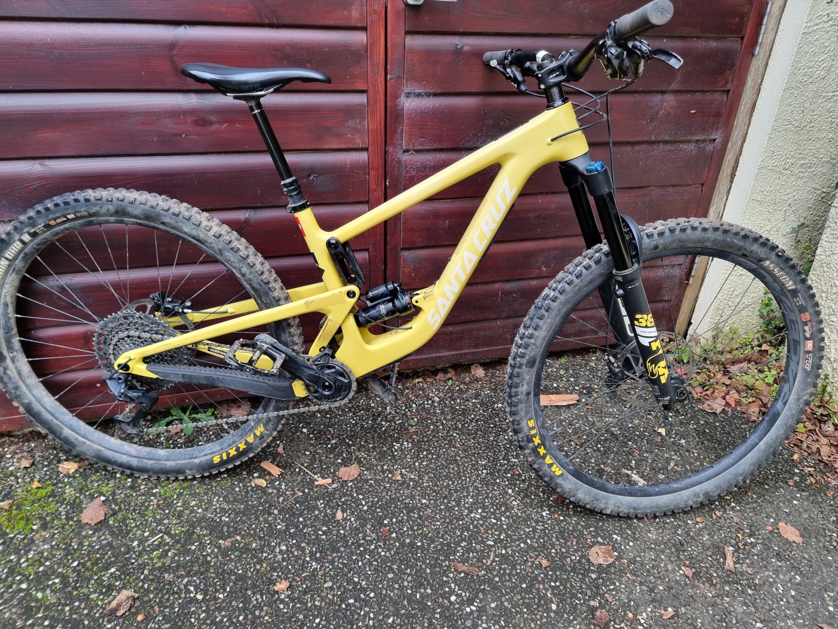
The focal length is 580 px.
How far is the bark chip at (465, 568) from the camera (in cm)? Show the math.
Endpoints: (451, 564), (479, 572)
Physical size ≈ 6.5 cm
Size in pixels = √((479 − 451)² + (572 − 564)²) = 29 px
Depth = focal length × physical size / size in pixels = 580 × 6.5 / 29 = 130.0 cm
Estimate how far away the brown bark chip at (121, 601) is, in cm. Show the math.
Endpoints: (129, 591), (106, 617)
Physical size ≈ 7.0 cm
Size in pixels = √((129 − 106)² + (617 − 591)²) = 35 px
Depth = focal length × physical size / size in pixels = 580 × 7.0 / 35 = 116.0 cm
